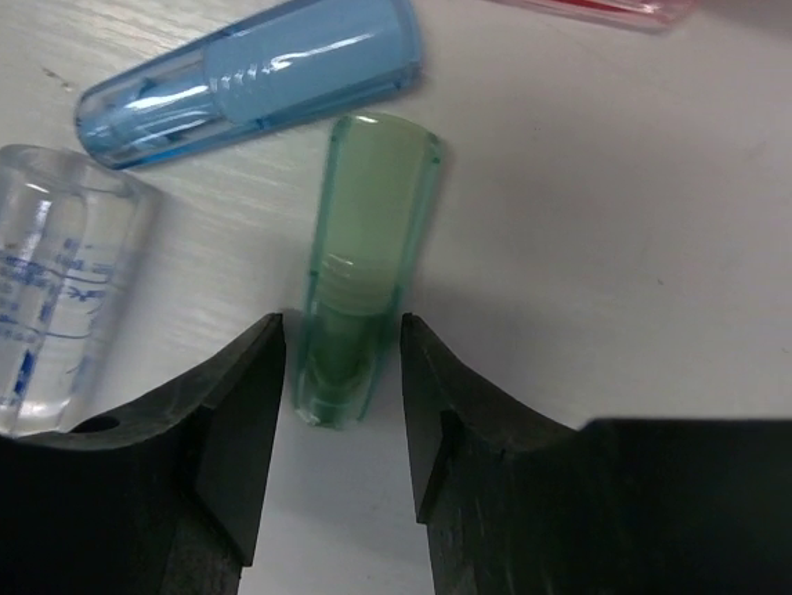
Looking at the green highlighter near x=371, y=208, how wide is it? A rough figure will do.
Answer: 28 millimetres
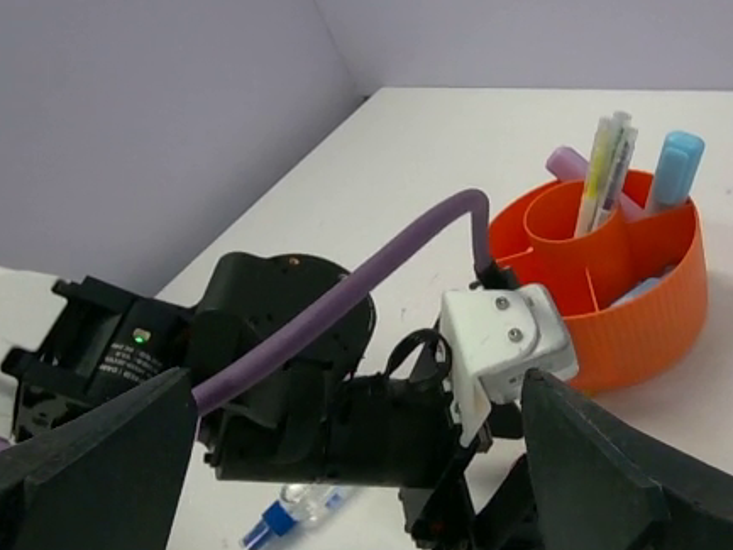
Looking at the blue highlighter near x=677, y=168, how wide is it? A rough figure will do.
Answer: 24 millimetres
